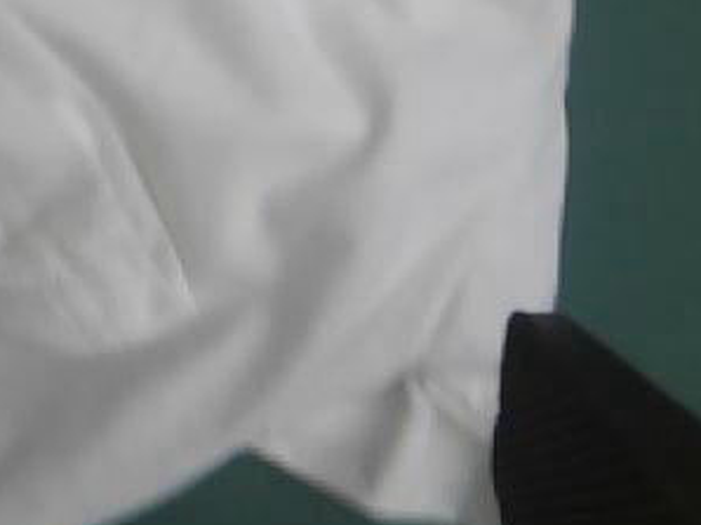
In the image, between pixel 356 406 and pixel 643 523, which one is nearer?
pixel 643 523

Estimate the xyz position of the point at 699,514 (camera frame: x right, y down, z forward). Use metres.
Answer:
(0.024, 0.017, 0.088)

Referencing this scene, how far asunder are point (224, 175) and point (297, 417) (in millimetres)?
62

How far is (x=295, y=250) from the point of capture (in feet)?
0.924

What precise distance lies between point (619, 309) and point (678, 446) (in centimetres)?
22.0

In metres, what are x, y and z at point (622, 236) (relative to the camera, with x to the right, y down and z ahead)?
(0.068, -0.007, 0.310)

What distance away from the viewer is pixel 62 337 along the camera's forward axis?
0.264 meters

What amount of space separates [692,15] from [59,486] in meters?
0.194

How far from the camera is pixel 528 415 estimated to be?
4.65 inches

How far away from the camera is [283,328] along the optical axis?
28.4cm

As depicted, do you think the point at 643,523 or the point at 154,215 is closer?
the point at 643,523

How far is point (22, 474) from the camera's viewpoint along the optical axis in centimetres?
27.2

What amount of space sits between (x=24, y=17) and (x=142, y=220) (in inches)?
2.11

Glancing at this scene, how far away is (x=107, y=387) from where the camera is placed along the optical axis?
274 millimetres

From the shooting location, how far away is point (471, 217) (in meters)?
0.293

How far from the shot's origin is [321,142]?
279mm

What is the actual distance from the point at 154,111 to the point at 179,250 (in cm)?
3.3

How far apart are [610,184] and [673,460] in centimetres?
21.7

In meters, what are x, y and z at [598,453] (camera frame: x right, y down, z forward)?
(0.020, 0.015, 0.102)

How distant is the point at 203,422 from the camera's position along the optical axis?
28.3 cm

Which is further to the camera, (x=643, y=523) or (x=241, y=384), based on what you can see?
(x=241, y=384)
